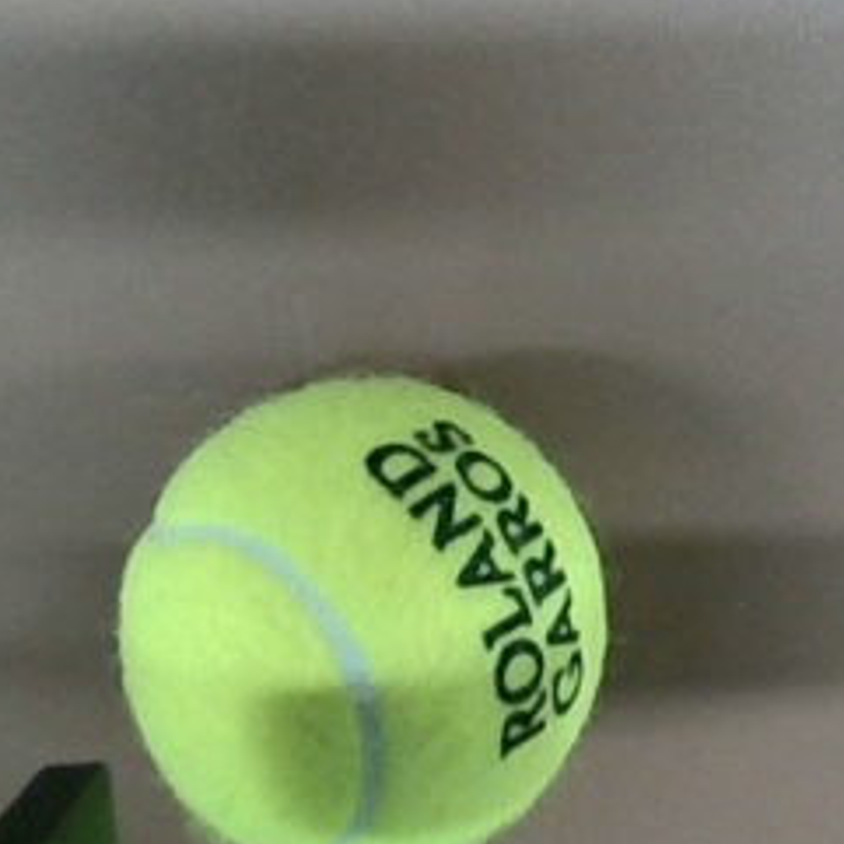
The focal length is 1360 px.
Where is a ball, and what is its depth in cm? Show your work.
Pixel: (362, 611)
Edge pixels: (157, 765), (568, 491)
Apparent span = √((568 − 157)² + (765 − 491)²) = 494 px
True span ≈ 6.5 cm
Distance from the camera = focal length × true span ÷ apparent span = 1360 × 6.5 ÷ 494 = 17.9 cm
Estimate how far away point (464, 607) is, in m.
0.168
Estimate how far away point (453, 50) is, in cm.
20.3
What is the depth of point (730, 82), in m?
0.203
